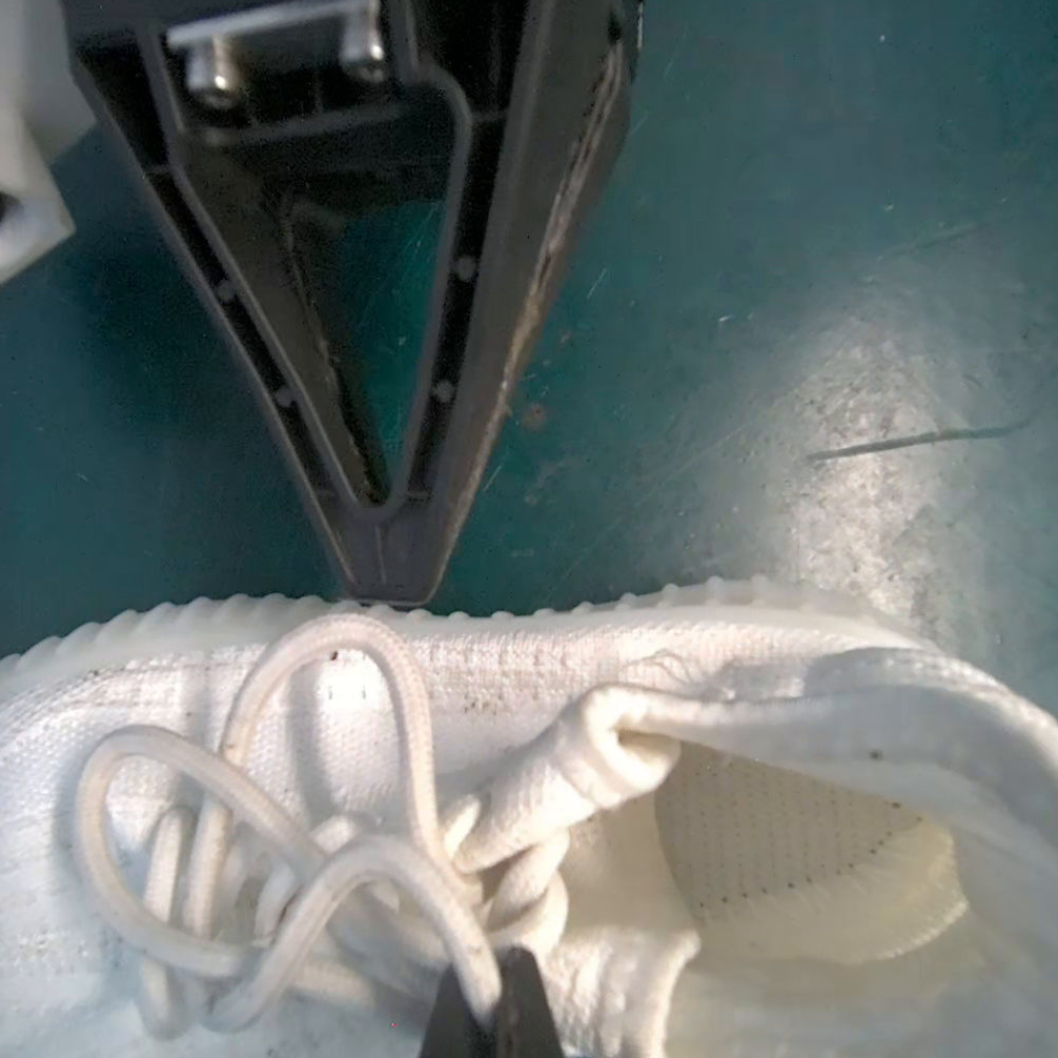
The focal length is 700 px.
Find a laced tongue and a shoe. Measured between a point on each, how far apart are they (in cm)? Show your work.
Laced tongue: at (332, 894), depth ~ 10.4 cm
Shoe: at (115, 912), depth ~ 11.6 cm
Gap in the image plane ~ 3.9 cm
Depth gap = 11.6 - 10.4 = 1.2 cm
Total distance = sqrt(gap in the image plane**2 + depth gap**2) = sqrt(3.9**2 + 1.2**2) = 4.1 cm
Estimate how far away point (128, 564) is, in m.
0.166
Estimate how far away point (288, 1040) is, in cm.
11.2
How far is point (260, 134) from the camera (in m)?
0.095
